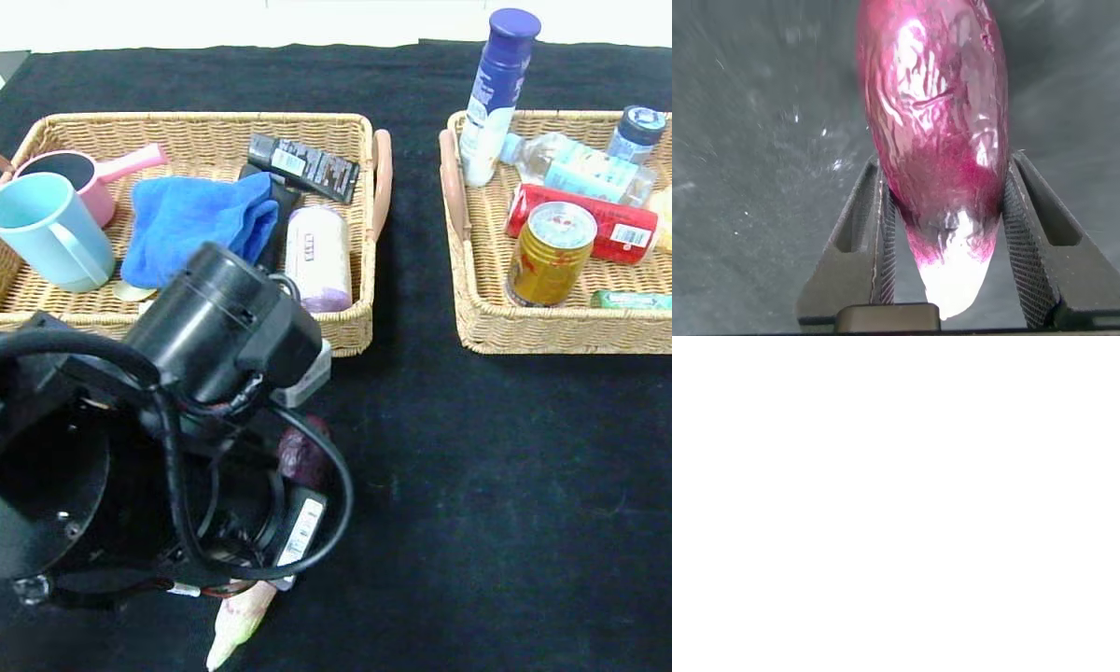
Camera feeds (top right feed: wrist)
[INFO] camera-to-pixel (704, 323) distance (meters): 0.191
[INFO] camera-nearest of pixel (795, 97) and the purple eggplant located at (935, 102): purple eggplant located at (935, 102)
[INFO] farther one between pixel (1047, 256) and pixel (672, 171): pixel (672, 171)
[INFO] pixel (672, 171) ↔ the purple eggplant located at (935, 102) distance (meters): 0.136
[INFO] pixel (1093, 69) depth value (meters): 0.144
[INFO] pixel (813, 143) range from camera (meters): 0.149
[INFO] depth reading for pixel (706, 75) (meters): 0.132
